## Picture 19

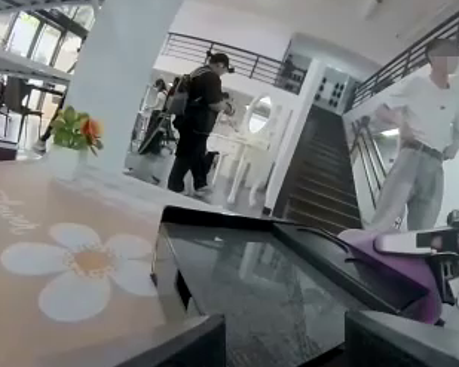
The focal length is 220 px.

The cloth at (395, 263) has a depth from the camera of 8.7 in.
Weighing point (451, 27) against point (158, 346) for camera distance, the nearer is point (158, 346).
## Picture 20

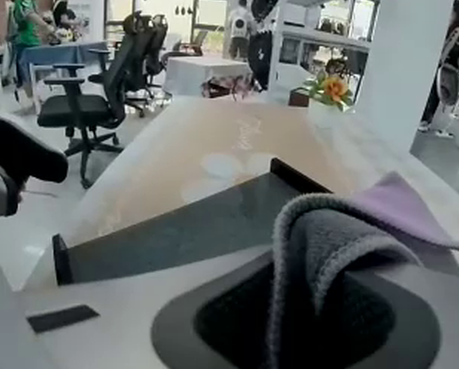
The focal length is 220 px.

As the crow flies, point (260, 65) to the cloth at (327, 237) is 40.1 in.
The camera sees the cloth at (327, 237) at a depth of 3.5 in.
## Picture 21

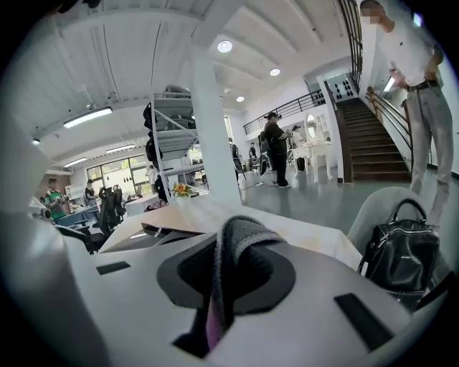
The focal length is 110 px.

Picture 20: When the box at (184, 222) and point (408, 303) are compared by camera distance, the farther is the box at (184, 222).
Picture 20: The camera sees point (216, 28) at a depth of 171.5 in.
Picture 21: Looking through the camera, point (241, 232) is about 3.4 in away.
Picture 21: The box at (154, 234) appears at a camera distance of 8.0 in.
